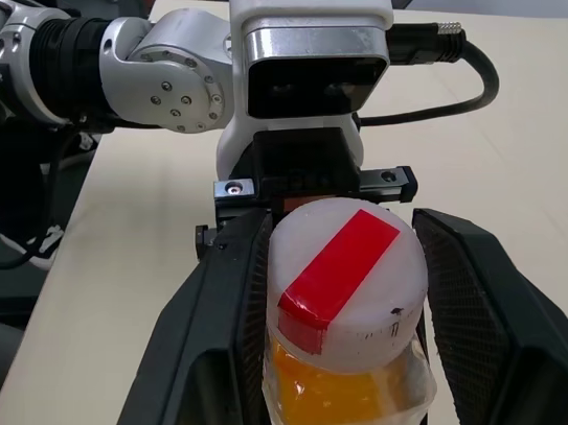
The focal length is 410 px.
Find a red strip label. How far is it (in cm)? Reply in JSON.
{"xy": [319, 292], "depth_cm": 8.3}
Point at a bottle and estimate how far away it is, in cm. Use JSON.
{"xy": [346, 370], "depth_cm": 8.7}
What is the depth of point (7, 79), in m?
0.23
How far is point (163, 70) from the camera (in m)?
0.21
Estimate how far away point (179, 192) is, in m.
0.34
